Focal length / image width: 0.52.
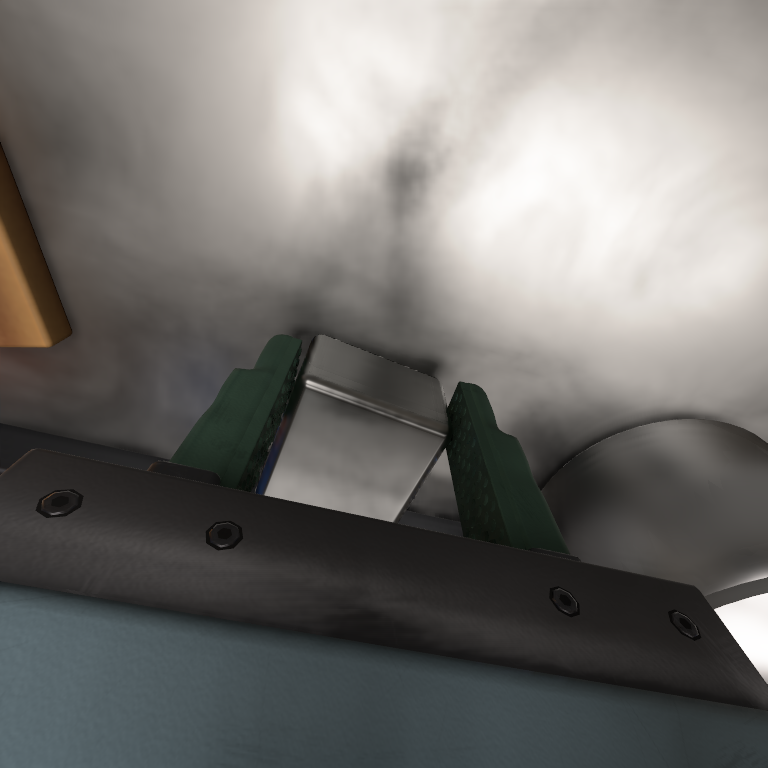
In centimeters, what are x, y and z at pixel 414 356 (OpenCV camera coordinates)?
(1.2, -1.1, 16.7)

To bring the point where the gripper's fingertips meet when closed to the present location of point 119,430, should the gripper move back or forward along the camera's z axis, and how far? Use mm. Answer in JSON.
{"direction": "forward", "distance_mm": 33}

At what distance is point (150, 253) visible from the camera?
0.148 m

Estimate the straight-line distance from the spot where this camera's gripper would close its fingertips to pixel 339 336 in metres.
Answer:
0.026

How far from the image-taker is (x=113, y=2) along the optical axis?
115mm

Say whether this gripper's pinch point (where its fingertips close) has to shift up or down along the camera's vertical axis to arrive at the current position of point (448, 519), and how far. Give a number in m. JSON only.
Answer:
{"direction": "down", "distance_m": 0.069}

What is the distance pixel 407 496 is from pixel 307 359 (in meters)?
0.060

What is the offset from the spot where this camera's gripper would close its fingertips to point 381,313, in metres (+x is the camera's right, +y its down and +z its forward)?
(0.002, -0.027, 0.006)

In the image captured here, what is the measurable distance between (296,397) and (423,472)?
2.00 inches

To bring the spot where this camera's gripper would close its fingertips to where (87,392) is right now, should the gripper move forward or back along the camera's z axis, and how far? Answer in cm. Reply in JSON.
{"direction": "forward", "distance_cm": 2.4}

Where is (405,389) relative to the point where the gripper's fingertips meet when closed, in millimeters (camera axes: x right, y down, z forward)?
(11, 2, -6)

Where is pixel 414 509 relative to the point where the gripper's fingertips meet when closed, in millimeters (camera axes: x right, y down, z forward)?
(18, 63, 56)

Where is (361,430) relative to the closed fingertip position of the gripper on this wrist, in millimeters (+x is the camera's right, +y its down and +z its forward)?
(-4, 15, -17)

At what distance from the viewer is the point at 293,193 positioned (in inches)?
5.46

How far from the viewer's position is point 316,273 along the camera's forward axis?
15.1 cm

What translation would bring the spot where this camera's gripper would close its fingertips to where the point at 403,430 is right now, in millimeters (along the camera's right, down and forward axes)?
(9, 15, -17)

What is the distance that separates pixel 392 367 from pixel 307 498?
0.057 metres

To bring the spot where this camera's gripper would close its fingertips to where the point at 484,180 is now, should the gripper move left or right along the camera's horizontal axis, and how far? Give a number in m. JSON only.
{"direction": "right", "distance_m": 0.036}

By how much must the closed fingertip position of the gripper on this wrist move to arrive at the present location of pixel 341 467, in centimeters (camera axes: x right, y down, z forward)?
(-1.1, 2.9, -0.9)

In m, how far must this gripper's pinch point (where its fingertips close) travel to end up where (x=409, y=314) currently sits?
0.030
